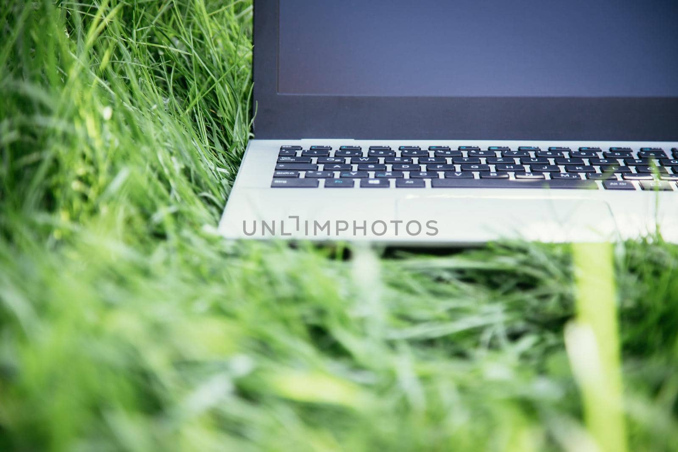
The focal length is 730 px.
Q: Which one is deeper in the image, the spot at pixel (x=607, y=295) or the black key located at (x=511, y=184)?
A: black key located at (x=511, y=184)
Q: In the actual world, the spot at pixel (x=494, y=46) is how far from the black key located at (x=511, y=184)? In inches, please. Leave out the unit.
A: 3.8
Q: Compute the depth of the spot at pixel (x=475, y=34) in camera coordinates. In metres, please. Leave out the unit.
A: 0.444
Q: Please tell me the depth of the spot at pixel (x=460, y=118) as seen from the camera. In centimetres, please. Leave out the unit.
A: 45.3
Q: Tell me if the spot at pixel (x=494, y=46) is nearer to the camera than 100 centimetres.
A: Yep
